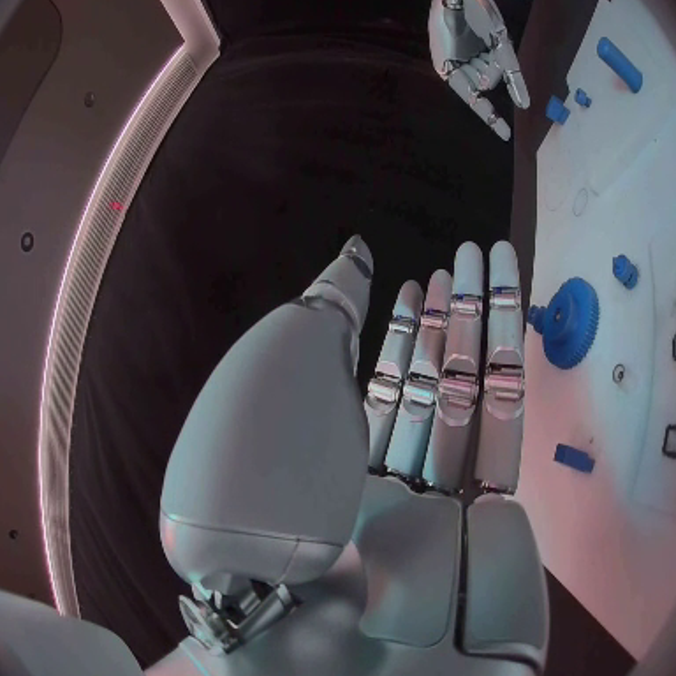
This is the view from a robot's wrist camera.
(1) Depth-wise, which is further back, the spot at pixel (428, 118) or the spot at pixel (252, 157)?
Solution: The spot at pixel (252, 157) is the more distant one.
(2) How far from the camera would you say the spot at pixel (141, 395) is in centimeters?
Solution: Around 64 centimeters.
(3) Need depth of the spot at pixel (252, 220) from the camera. In centimeters, please.
Solution: The depth is 66 centimeters.
(4) Next: depth of the spot at pixel (143, 183) minus depth of the spot at pixel (143, 328). In centimeters, please.
Solution: My estimate is 18 centimeters.
(5) Tell me the distance between the camera and the spot at pixel (277, 141). In centimeters, please.
Solution: Somewhere near 69 centimeters.
